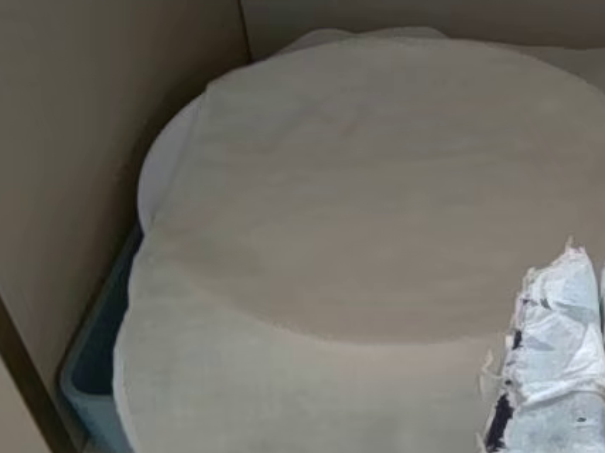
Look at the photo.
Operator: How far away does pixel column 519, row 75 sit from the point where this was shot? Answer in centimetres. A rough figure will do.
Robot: 52 centimetres.
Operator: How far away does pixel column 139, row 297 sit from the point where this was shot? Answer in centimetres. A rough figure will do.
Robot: 40 centimetres.
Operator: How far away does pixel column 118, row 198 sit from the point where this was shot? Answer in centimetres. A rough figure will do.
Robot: 47 centimetres.
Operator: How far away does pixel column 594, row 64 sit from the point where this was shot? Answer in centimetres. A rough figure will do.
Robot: 58 centimetres.
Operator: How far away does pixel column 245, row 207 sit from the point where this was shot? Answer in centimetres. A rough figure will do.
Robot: 45 centimetres.
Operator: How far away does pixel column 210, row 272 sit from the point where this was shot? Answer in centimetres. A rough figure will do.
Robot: 41 centimetres.
